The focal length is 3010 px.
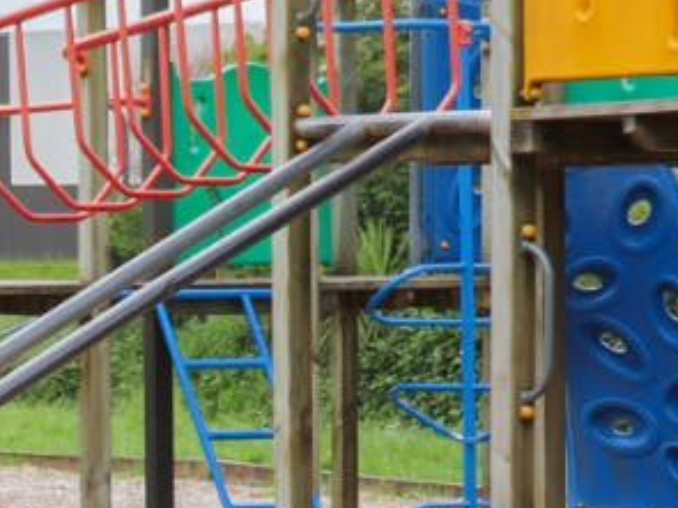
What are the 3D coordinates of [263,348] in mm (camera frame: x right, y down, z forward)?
(-268, 328, 10579)

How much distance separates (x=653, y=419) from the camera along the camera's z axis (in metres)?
10.2

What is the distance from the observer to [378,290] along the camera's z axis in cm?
1094

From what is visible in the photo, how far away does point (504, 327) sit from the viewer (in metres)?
6.40

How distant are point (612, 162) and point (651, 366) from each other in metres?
3.67

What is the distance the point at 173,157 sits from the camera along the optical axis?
10389 millimetres

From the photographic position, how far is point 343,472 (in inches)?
441

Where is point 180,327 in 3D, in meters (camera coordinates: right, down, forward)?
(-1.19, 0.55, 22.67)

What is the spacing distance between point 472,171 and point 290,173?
12.6 ft

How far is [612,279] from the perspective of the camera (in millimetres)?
9990

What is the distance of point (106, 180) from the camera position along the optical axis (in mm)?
10545

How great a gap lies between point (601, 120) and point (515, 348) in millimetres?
525

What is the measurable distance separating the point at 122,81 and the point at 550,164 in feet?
10.7

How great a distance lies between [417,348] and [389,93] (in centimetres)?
1120

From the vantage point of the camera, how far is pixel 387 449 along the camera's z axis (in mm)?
17668

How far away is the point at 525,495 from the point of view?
652 cm

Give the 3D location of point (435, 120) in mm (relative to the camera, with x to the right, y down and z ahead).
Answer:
(203, -288, 6605)
